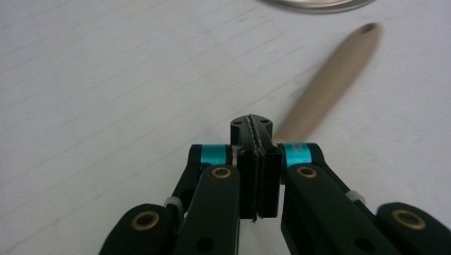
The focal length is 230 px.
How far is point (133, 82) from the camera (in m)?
0.167
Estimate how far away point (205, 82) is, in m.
0.163
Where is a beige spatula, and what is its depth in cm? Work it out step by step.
Position in the image: (337, 74)
Opposite edges: (316, 75), (341, 95)
Size in pixels = √((341 - 316)² + (95 - 75)²) = 32 px
Actual size ≈ 2.1 cm
Distance from the camera = focal length × actual size / size in pixels = 230 × 2.1 / 32 = 15.1 cm
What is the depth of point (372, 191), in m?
0.121
